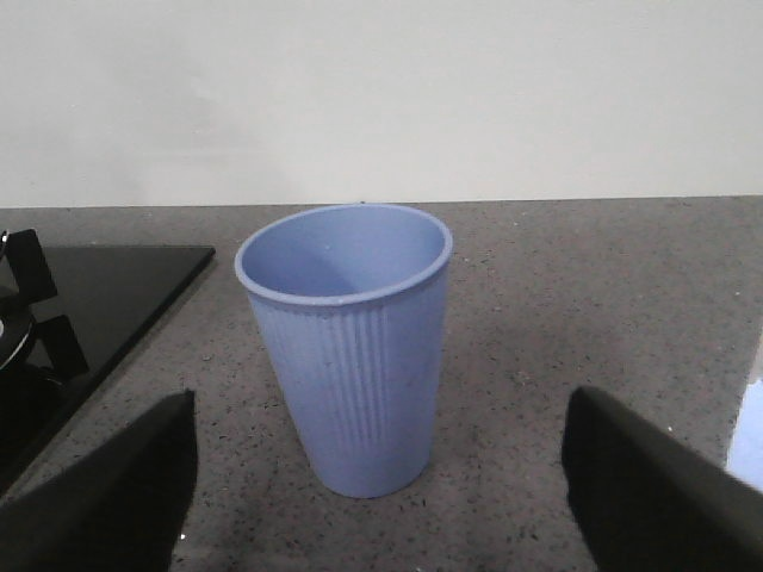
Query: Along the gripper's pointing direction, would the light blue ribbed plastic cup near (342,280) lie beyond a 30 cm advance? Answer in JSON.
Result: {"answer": false}
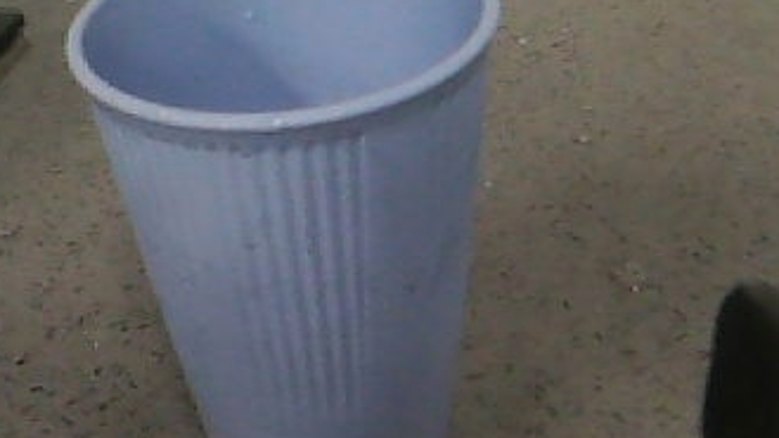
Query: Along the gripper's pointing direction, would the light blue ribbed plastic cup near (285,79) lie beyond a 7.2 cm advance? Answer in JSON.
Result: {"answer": true}
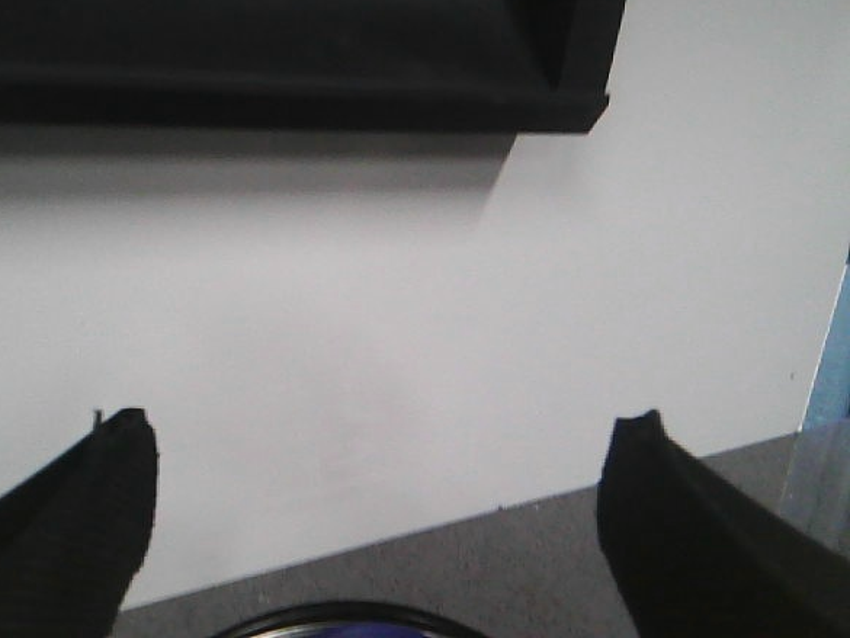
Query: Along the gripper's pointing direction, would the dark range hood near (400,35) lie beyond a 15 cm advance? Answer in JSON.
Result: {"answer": true}
